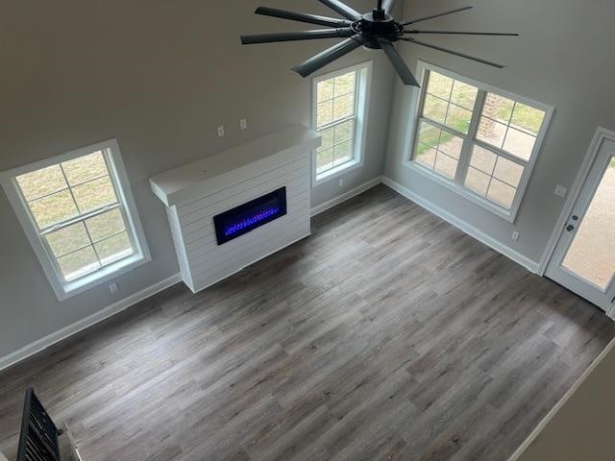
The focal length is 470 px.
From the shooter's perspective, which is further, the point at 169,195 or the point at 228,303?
the point at 228,303

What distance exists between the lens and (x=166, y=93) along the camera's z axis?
459 centimetres

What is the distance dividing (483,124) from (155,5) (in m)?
3.95

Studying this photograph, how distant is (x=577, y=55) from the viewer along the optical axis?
15.0 ft

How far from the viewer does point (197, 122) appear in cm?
495

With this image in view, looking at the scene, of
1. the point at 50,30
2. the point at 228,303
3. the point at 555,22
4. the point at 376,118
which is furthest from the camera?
the point at 376,118

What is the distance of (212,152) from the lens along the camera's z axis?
5.27 meters

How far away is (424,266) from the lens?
237 inches

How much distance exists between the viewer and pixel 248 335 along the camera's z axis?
5.18 m

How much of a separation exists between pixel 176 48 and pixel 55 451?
11.8ft

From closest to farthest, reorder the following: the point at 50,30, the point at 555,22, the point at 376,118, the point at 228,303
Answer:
1. the point at 50,30
2. the point at 555,22
3. the point at 228,303
4. the point at 376,118

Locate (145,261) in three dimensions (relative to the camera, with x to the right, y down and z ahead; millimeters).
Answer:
(-1847, 356, 5336)

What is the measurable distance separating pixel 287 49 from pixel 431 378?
3876 mm

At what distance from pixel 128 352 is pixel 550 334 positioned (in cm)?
460

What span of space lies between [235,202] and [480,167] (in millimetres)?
3185

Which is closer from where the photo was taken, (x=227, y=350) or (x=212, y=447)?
(x=212, y=447)

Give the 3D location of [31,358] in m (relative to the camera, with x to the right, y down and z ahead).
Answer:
(-2.92, 1.36, 4.95)

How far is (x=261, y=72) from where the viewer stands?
5180mm

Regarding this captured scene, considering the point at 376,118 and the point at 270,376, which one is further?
the point at 376,118

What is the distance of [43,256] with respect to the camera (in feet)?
14.9

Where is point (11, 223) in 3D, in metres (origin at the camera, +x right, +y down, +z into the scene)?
(-2.67, -0.06, 4.21)

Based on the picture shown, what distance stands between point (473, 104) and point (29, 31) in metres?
4.71

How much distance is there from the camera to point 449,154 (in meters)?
6.41
